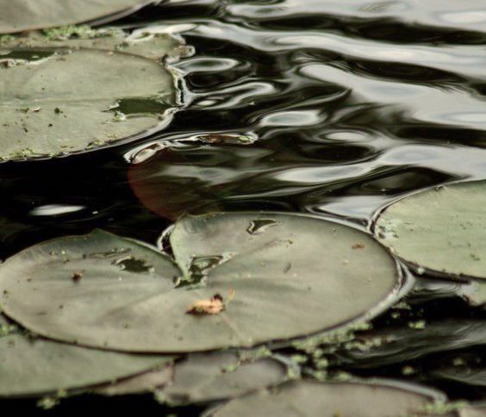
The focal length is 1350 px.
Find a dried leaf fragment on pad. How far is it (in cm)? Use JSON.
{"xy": [210, 305], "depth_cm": 72.7}
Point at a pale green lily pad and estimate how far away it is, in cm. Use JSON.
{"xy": [220, 377], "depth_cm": 68.5}
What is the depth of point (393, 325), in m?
0.725
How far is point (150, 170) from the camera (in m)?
0.902
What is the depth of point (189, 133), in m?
0.953
